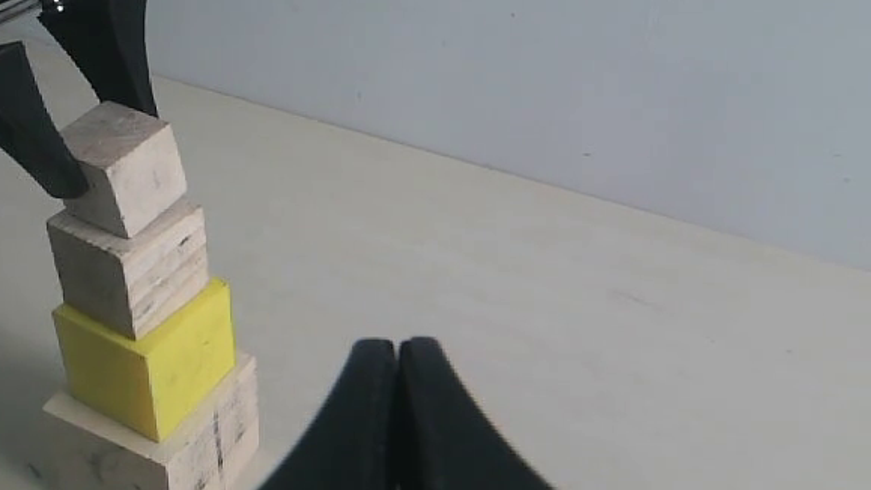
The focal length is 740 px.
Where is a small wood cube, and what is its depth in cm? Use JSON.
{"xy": [124, 149], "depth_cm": 31.4}
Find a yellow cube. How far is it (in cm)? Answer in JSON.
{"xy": [146, 382], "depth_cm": 34.5}
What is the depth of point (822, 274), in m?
0.65
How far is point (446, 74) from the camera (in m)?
0.73
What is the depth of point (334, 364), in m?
0.52
